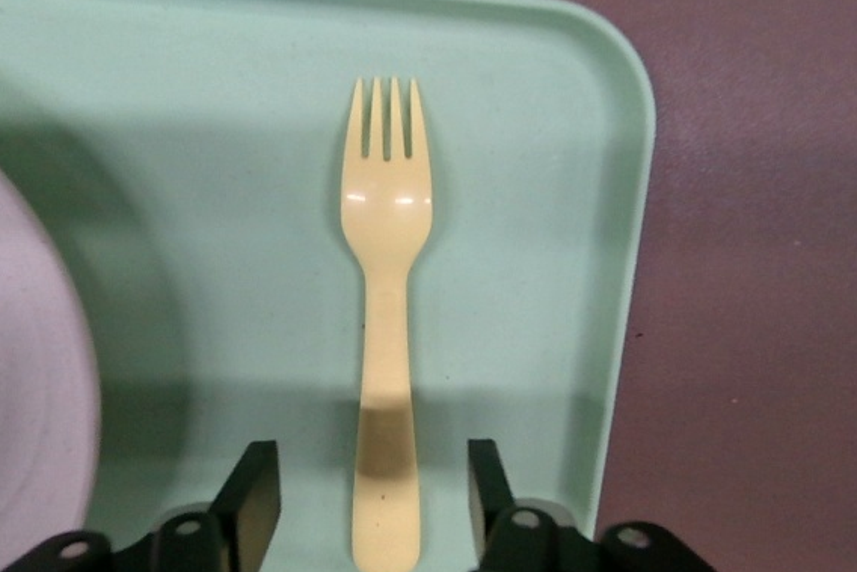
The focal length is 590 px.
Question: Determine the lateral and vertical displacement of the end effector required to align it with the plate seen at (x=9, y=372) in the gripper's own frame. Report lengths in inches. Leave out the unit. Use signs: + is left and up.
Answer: (4.3, 0.9)

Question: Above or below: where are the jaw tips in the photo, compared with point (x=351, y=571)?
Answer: above

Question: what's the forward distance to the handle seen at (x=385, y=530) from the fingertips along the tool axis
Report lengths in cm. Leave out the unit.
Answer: 1.4

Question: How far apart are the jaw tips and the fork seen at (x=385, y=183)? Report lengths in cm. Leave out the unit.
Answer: 7.9

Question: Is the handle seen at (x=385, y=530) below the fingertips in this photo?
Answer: yes

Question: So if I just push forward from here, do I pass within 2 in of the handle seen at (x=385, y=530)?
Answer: yes

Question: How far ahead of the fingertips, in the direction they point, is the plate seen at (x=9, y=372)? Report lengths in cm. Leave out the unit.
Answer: 1.2

